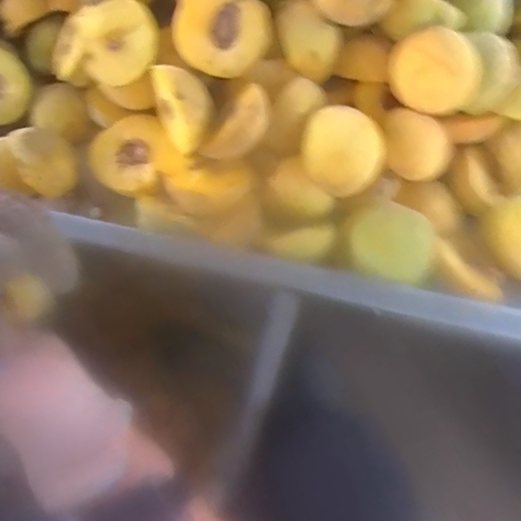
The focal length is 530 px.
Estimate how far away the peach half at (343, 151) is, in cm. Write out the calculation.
Edge pixels: (342, 105), (342, 197)
Real span ≈ 7.3 cm
Span in the image = 197 - 105 = 92 px
Depth = focal length · real span / span in the image = 530 · 7.3 / 92 = 42.1 cm
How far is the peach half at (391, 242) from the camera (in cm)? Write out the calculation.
Edge pixels: (347, 240), (435, 240)
Real span ≈ 6.9 cm
Span in the image = 435 - 347 = 88 px
Depth = focal length · real span / span in the image = 530 · 6.9 / 88 = 41.6 cm
